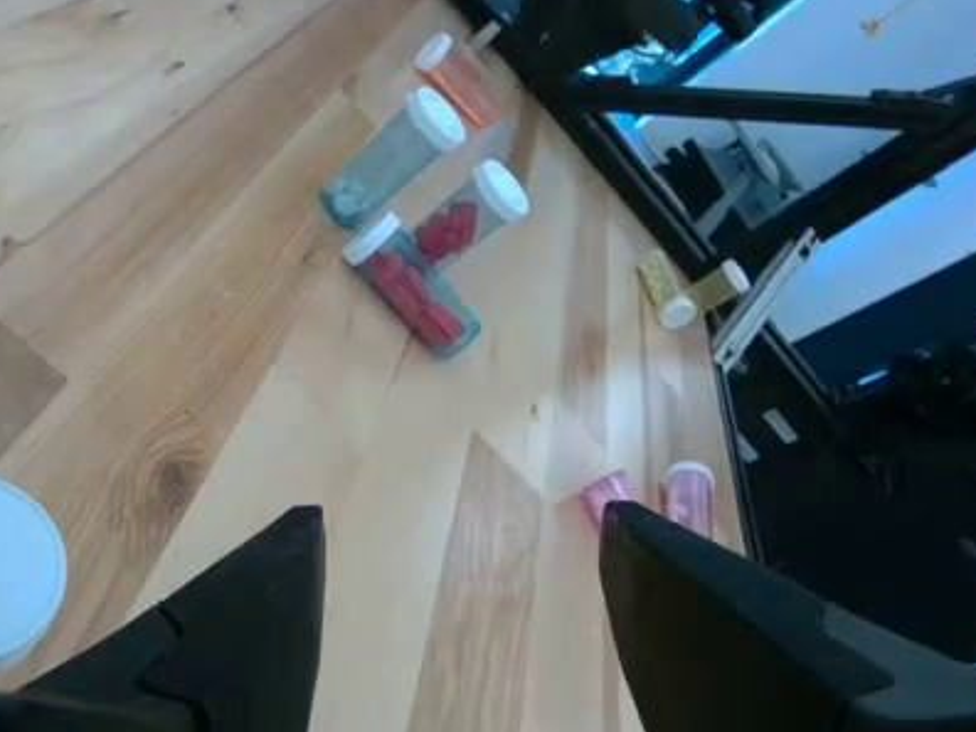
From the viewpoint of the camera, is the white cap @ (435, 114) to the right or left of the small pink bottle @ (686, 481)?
left

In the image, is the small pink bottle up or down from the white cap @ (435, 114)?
down

